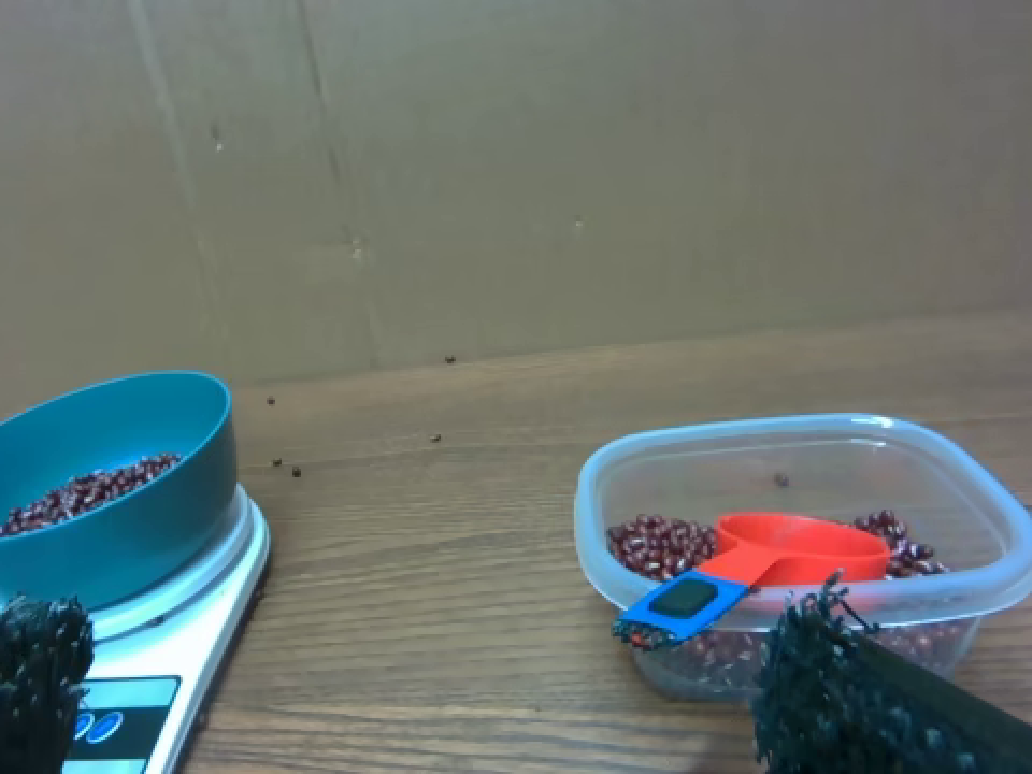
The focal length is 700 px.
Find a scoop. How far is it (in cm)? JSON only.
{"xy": [828, 547], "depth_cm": 28.1}
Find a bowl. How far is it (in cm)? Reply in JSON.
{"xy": [97, 557], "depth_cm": 31.8}
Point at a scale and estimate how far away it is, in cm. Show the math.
Pixel: (168, 633)
Edges: (101, 608), (227, 660)
Apparent span = sqrt((227 - 101)^2 + (660 - 608)^2) = 136 px
True span: about 6.7 cm
Depth = focal length * true span / apparent span = 700 * 6.7 / 136 = 34.5 cm
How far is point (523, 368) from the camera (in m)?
0.605
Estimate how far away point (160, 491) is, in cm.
32.4
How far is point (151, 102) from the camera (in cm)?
58.4
